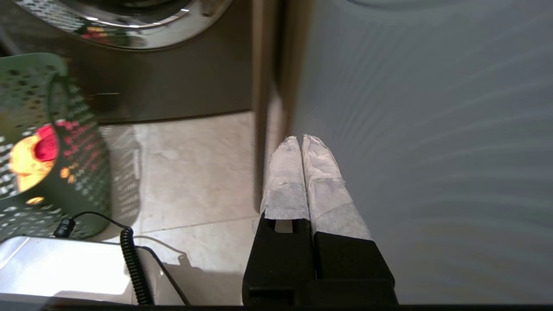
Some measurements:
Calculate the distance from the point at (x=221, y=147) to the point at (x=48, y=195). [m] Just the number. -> 0.469
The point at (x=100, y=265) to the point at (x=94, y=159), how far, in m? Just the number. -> 0.332
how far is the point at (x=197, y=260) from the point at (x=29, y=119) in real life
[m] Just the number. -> 0.591
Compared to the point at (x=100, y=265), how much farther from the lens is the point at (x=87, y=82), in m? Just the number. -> 0.298
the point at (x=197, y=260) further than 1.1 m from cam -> no
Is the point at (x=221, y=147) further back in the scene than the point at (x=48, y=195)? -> yes
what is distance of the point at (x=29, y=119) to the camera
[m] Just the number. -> 0.747
